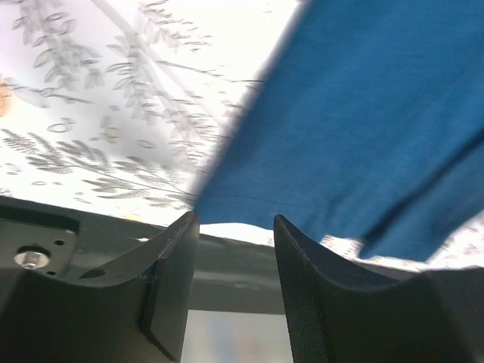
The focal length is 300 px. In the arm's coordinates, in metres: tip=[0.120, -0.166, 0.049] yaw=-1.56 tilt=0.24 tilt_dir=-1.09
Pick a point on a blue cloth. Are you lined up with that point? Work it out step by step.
Blue cloth: at (357, 144)
Where the gripper would land: (220, 172)
Error right in the image ~ 0.082 m
Error up in the image ~ 0.012 m
Image right, in the arm's axes = (cos(yaw), sin(yaw)) = (cos(-1.56), sin(-1.56)) = (0.011, -1.000)
Image up, in the arm's axes = (-sin(yaw), cos(yaw)) = (1.000, 0.011)
Move = error right * image right + error up * image up = 0.082 * (0.011, -1.000) + 0.012 * (1.000, 0.011) = (0.013, -0.082) m
Goal = tip + move = (0.120, -0.166) + (0.013, -0.082) = (0.133, -0.248) m
Distance to move = sqrt(0.013**2 + (-0.082)**2) = 0.083 m
Lined up (within 0.02 m)? 0.083 >= 0.02, so no
